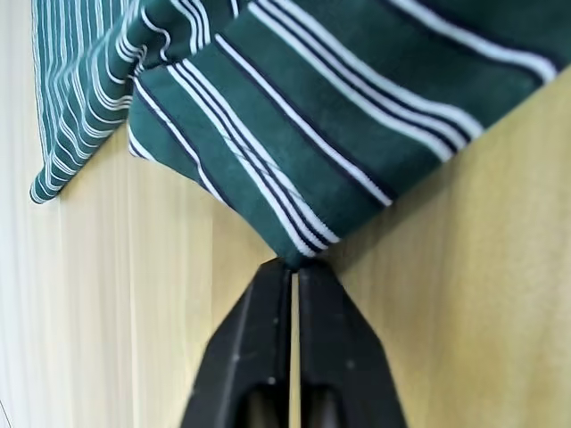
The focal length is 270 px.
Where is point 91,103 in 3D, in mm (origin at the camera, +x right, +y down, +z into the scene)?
(-116, -75, 158)

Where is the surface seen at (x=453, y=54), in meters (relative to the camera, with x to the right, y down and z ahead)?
(0.039, -0.042, 0.064)

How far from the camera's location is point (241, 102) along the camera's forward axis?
0.091 metres

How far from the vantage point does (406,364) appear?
8.2cm

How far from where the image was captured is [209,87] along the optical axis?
97mm

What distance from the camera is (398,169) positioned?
0.073 meters

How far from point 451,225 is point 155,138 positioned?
0.362 feet

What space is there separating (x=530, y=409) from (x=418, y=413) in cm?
2.8

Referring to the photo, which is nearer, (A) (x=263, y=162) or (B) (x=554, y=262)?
(B) (x=554, y=262)

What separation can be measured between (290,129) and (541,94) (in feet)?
0.200

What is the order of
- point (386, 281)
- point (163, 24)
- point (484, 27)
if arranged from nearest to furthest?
point (484, 27) → point (386, 281) → point (163, 24)

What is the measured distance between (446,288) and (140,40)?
149 millimetres

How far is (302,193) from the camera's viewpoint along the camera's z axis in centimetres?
8.1

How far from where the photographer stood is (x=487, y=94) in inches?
2.51

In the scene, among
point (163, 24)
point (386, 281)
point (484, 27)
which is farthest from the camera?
point (163, 24)

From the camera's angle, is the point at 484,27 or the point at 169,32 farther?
the point at 169,32

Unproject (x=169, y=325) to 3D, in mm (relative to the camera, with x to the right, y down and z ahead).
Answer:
(-70, 54, 157)

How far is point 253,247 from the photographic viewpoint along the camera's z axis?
0.111 metres

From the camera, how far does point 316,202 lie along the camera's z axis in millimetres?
79

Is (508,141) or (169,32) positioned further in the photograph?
(169,32)

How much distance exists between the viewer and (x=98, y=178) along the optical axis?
0.659 feet

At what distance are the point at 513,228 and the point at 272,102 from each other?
74 mm
